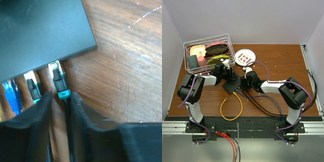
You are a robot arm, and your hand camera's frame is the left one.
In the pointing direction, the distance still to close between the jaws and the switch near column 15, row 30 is 3.8 centimeters.
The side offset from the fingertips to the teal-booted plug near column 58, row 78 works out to 0.2 centimeters left.
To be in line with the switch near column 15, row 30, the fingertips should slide 4.2 centimeters left.
